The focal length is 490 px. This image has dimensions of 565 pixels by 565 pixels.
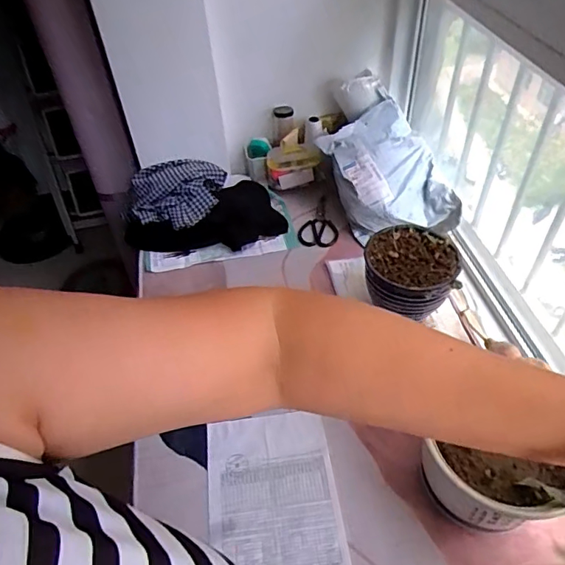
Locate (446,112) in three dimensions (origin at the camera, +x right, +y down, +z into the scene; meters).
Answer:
(0.434, -0.450, 1.284)

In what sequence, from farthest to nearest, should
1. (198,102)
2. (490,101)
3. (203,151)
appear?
(203,151)
(198,102)
(490,101)

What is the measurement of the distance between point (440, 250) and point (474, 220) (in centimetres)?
28.0

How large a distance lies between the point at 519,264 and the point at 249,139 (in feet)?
2.498

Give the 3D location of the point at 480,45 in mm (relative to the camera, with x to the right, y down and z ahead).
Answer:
(465, -556, 1140)

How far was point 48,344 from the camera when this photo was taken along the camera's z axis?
23.8 centimetres

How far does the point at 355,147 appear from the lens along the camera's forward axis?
3.840 feet

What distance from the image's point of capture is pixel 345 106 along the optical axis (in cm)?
129.3

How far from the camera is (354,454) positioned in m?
0.835

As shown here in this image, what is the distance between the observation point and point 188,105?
1253mm

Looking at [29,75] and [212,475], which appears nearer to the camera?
[212,475]

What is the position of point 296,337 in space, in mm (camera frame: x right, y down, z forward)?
(9, 34, 304)

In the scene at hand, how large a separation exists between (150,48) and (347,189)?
544 mm

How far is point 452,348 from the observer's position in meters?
0.288

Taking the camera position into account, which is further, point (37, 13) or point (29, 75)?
point (29, 75)

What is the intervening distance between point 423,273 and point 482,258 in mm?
333

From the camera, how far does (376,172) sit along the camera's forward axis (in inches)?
45.66

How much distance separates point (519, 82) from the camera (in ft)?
3.147

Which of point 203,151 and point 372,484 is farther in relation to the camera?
point 203,151

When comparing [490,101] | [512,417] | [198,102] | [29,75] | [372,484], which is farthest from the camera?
[29,75]

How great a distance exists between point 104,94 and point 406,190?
2.710 feet

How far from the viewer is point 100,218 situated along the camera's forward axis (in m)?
2.167

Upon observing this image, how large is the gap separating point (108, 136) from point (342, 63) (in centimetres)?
70.2
